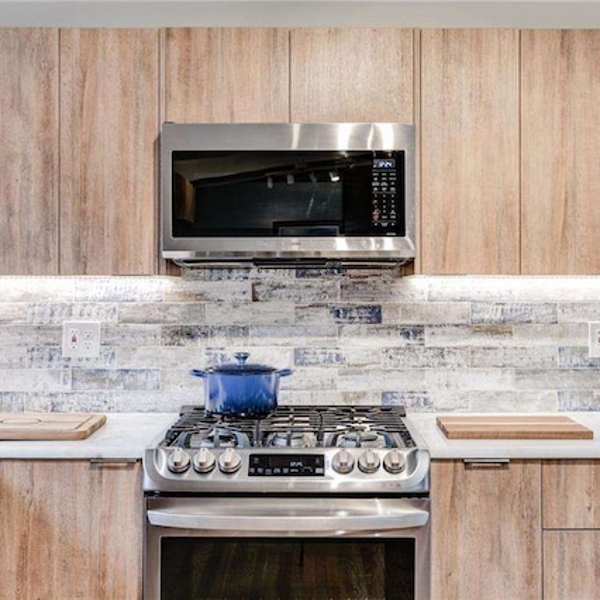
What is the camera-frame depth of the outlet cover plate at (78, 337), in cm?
243.6
